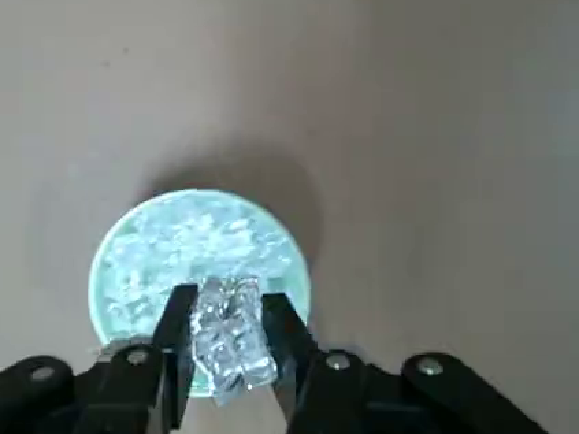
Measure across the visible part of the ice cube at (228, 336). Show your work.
Actual span: about 2.9 cm
Endpoints: (216, 277), (240, 390)
Span in pixels = sqrt((240 - 216)^2 + (390 - 277)^2) = 116 px
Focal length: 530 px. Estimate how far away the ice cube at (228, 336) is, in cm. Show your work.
Depth = focal length * actual span / span in pixels = 530 * 2.9 / 116 = 13.2 cm
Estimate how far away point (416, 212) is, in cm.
37.5
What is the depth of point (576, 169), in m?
0.37
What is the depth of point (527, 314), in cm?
38.6
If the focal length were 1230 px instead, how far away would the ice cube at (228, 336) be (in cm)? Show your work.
Depth = focal length * actual span / span in pixels = 1230 * 2.9 / 116 = 30.8 cm
